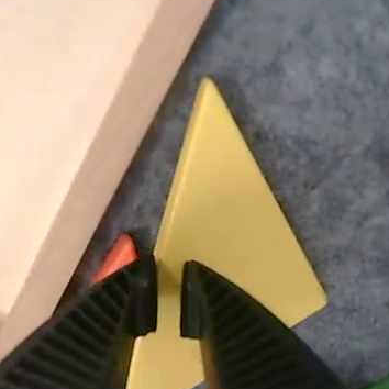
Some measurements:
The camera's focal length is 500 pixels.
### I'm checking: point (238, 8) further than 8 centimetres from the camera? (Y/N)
Y

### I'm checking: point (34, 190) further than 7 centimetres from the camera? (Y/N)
Y

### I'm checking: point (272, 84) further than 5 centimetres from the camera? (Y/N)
Y

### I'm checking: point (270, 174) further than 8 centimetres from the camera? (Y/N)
Y

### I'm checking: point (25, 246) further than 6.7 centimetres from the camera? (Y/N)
Y

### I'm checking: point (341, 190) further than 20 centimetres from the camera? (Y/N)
N

